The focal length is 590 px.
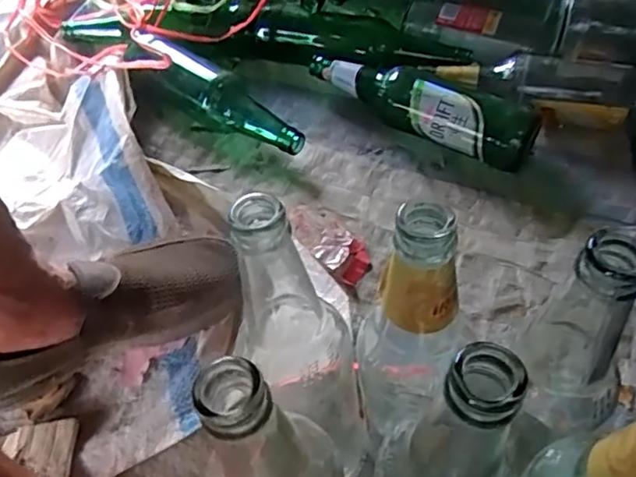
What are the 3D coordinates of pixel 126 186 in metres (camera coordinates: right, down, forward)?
(-0.201, -0.054, 0.616)

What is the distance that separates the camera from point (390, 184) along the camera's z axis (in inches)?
24.75

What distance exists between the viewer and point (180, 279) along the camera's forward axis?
0.52m

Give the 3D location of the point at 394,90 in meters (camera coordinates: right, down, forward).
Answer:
(0.085, -0.165, 0.659)

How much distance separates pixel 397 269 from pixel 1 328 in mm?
326

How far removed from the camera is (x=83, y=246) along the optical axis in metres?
0.60

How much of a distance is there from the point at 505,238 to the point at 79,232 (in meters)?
0.43

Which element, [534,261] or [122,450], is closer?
[122,450]

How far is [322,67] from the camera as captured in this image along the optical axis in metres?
0.71

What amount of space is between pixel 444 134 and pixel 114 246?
1.194 ft

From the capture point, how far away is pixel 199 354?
502 millimetres

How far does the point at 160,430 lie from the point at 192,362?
61mm

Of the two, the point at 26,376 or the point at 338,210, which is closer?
the point at 26,376

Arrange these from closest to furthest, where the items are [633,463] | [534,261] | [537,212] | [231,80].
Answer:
1. [633,463]
2. [534,261]
3. [537,212]
4. [231,80]

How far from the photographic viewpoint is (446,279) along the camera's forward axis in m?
0.27

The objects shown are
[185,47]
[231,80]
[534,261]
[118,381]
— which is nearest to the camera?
[118,381]

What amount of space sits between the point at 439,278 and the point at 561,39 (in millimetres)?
511

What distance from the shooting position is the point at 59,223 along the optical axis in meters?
0.61

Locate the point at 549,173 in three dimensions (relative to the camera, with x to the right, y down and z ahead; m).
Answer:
(0.249, -0.070, 0.640)

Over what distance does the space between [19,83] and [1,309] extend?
18.77 inches

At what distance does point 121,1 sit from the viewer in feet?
2.63

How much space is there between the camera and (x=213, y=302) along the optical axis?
509mm

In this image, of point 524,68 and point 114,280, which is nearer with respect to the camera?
point 114,280
